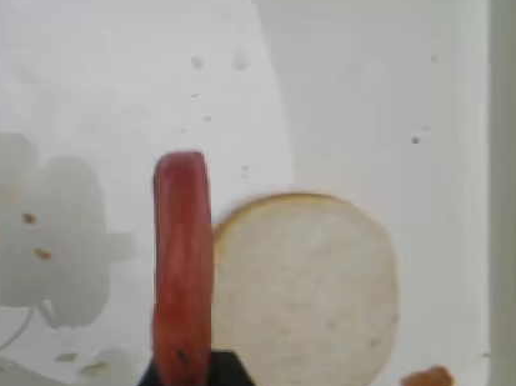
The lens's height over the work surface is 22.5 cm.
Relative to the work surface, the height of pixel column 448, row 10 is 0.0 cm.
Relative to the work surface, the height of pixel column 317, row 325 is 1.5 cm.
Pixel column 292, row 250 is 1.6 cm above the work surface.
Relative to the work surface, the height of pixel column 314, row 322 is 1.6 cm.
